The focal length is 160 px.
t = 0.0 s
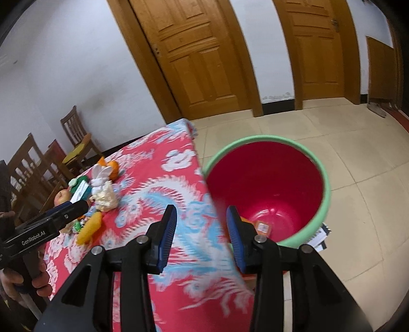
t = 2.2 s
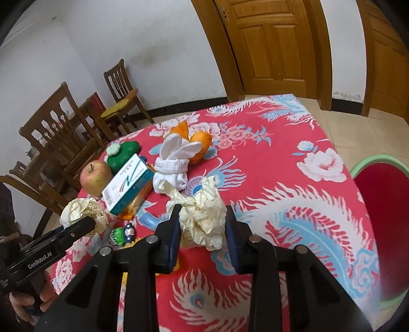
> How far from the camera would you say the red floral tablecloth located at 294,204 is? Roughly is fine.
about 149 mm
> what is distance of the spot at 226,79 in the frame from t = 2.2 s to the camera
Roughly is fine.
about 1277 mm
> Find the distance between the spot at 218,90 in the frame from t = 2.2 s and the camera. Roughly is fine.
about 1400 mm
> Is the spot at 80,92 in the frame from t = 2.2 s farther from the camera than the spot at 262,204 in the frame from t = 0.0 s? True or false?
true
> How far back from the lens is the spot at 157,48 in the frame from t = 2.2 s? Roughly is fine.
about 1205 mm
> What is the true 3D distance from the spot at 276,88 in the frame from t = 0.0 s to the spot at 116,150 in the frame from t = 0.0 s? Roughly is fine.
about 2032 mm
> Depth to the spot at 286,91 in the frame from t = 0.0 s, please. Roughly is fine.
about 1229 mm
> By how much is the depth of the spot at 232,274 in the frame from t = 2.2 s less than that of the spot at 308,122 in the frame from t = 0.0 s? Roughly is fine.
1019 mm
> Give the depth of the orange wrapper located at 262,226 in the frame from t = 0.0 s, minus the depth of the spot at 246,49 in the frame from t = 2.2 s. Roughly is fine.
-790 mm
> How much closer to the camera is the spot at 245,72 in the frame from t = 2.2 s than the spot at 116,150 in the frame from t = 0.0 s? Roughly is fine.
537 mm
